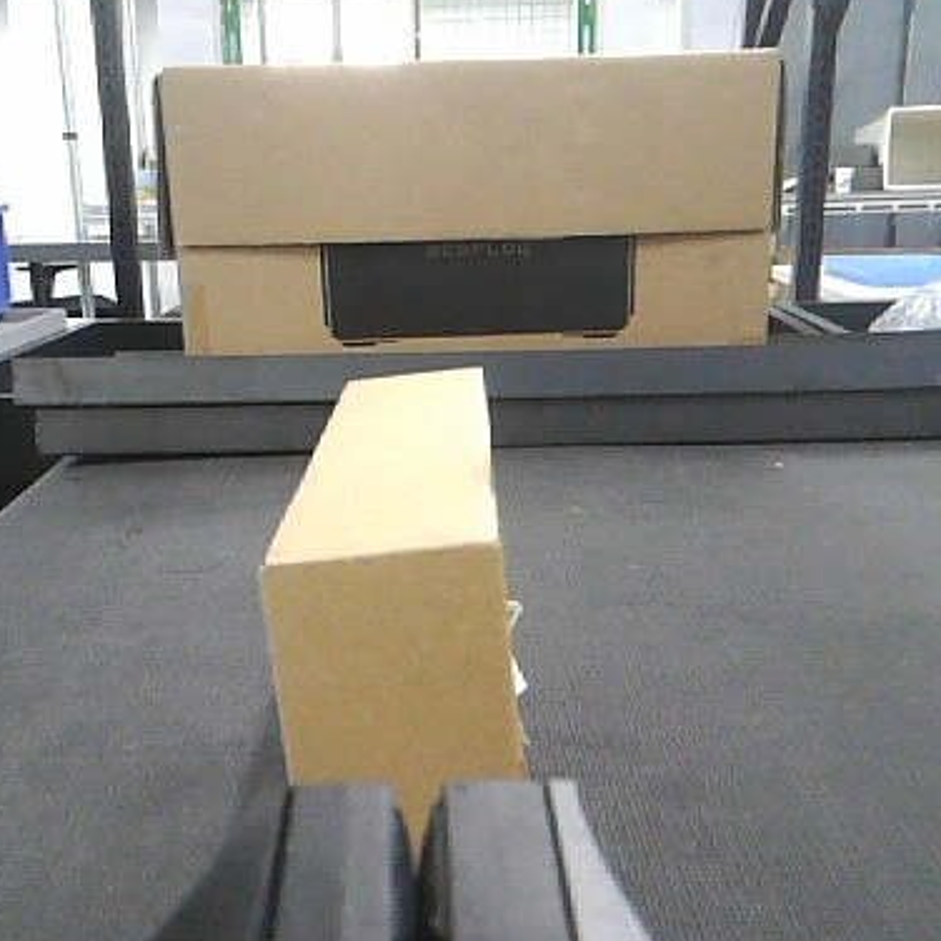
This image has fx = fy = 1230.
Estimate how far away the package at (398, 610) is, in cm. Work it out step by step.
Real span ~ 5.3 cm
Opposite edges: (265, 627), (508, 597)
Apparent span = sqrt((508 - 265)**2 + (627 - 597)**2) = 245 px
Depth = focal length * real span / apparent span = 1230 * 5.3 / 245 = 26.6 cm
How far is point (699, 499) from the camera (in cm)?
81.6
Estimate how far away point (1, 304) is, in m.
1.851
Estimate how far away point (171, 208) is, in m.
0.960
